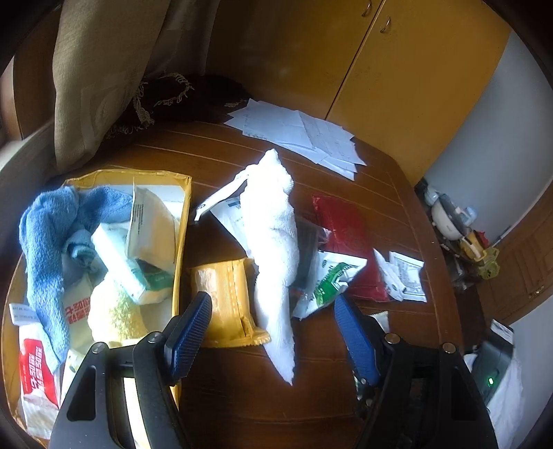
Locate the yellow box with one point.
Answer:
(179, 221)

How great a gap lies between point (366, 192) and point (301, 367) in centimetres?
34.8

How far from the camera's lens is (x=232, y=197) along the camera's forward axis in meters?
0.197

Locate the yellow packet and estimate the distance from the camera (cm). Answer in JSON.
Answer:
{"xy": [225, 297], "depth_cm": 16.2}

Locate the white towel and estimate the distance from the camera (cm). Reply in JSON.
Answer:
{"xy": [277, 248], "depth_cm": 17.2}

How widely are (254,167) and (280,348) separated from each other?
16.2cm

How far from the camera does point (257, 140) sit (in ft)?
1.259

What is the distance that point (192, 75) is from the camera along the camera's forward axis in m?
0.423

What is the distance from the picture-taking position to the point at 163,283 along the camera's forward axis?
0.487 ft

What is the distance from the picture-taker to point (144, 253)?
0.146 m

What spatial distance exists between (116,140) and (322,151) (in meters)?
0.421

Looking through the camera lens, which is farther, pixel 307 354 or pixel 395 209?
pixel 395 209

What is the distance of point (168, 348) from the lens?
6.4cm

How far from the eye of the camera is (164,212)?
0.626 feet

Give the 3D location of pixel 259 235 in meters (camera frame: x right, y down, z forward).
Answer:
(-0.012, -0.003, 0.179)

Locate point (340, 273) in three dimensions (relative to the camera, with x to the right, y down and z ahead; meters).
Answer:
(0.063, 0.033, 0.189)

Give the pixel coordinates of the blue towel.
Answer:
[45, 241]

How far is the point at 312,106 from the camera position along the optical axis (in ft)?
1.754

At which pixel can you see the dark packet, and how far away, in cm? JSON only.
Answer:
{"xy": [307, 248], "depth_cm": 22.7}

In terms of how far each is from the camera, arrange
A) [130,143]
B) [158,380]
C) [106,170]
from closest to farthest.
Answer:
1. [158,380]
2. [106,170]
3. [130,143]

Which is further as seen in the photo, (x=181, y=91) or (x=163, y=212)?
(x=181, y=91)

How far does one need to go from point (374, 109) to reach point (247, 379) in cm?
69.7
